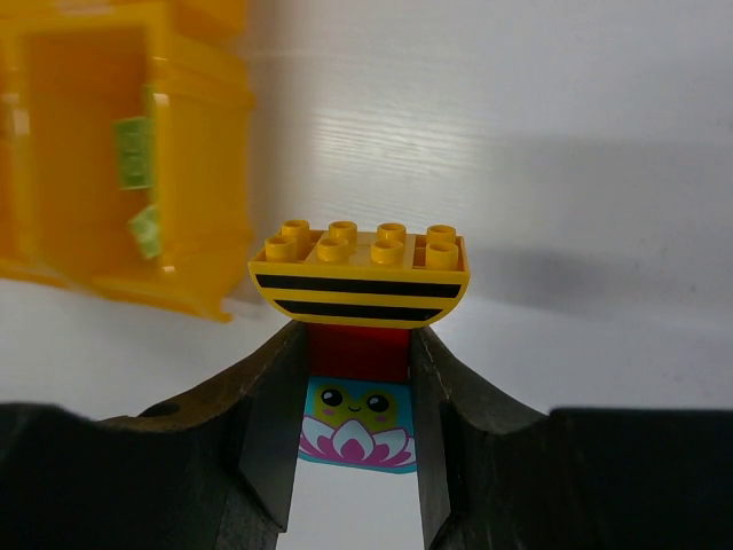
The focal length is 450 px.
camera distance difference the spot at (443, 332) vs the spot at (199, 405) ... 194 mm
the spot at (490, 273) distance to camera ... 255 mm
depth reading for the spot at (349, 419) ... 149 mm
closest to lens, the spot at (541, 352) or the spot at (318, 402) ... the spot at (318, 402)
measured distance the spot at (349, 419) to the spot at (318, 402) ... 12 mm
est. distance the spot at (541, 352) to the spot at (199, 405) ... 215 mm
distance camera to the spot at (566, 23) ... 223 mm
